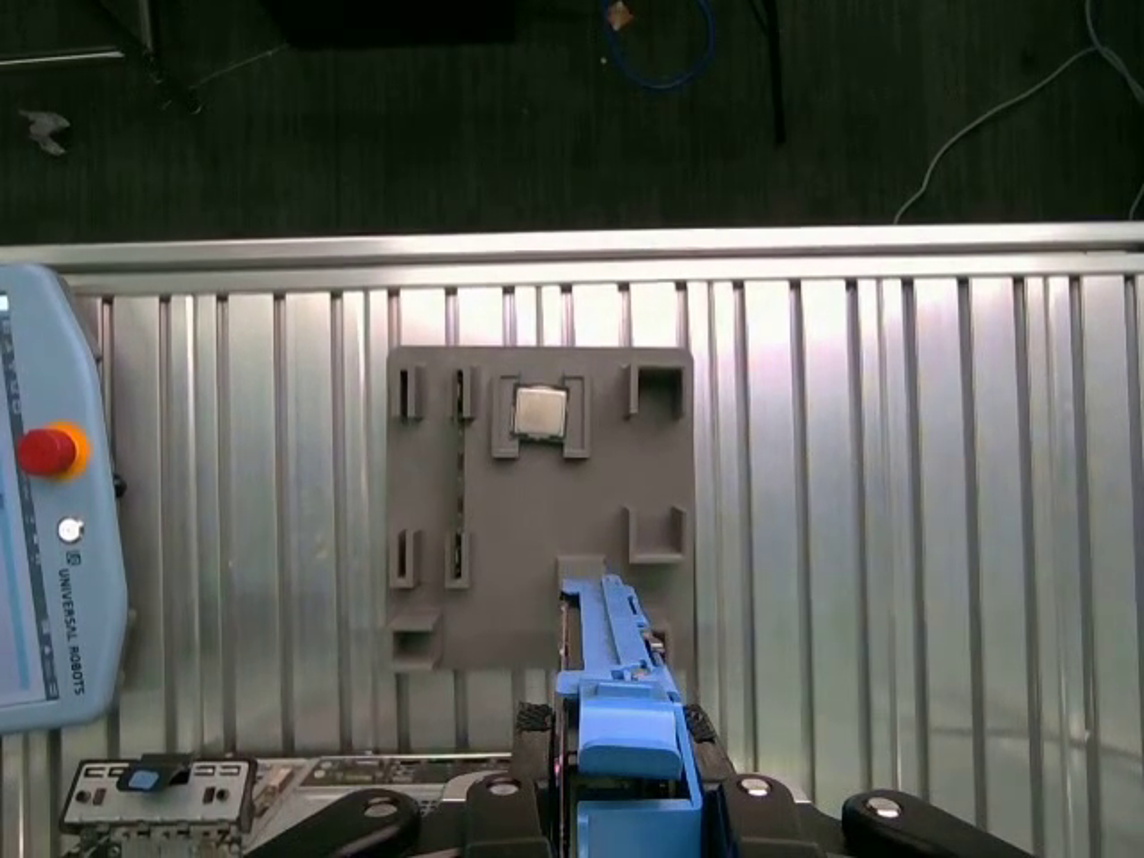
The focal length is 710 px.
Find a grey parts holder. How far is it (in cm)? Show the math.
Location: (542, 463)
Edges: (540, 668), (543, 349)
Size in pixels = √((543 − 540)² + (668 − 349)²) = 319 px
Actual size ≈ 21.4 cm
Distance from the camera = focal length × actual size ÷ size in pixels = 710 × 21.4 ÷ 319 = 47.6 cm
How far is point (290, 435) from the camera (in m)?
0.482
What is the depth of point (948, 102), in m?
1.342
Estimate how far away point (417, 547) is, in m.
0.463
